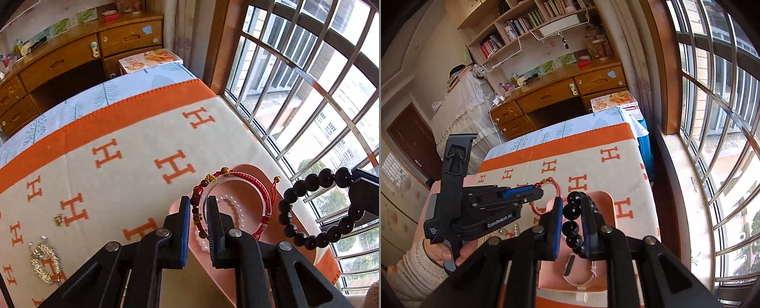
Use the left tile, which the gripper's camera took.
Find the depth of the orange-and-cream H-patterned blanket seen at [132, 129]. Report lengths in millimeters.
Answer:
274
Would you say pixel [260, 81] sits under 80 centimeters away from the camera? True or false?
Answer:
False
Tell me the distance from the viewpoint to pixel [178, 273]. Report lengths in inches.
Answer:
6.4
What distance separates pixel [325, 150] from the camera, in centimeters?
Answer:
42.0
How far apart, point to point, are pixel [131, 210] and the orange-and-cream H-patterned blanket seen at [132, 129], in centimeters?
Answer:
14.1
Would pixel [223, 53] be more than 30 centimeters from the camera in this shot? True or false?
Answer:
True
